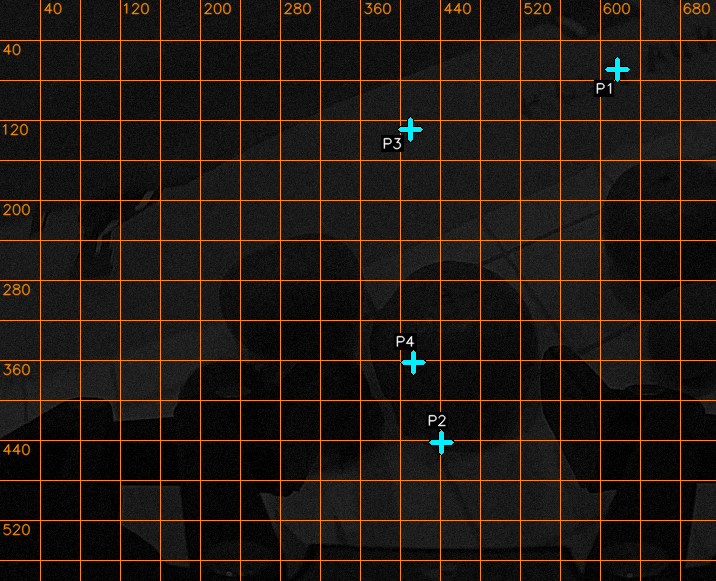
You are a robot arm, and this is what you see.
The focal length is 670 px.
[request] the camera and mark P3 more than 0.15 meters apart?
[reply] Yep.
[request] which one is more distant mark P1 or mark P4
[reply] mark P1
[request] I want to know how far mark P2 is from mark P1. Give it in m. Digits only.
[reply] 0.188
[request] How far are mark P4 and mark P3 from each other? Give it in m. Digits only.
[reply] 0.144
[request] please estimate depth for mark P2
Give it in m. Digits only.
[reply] 0.189
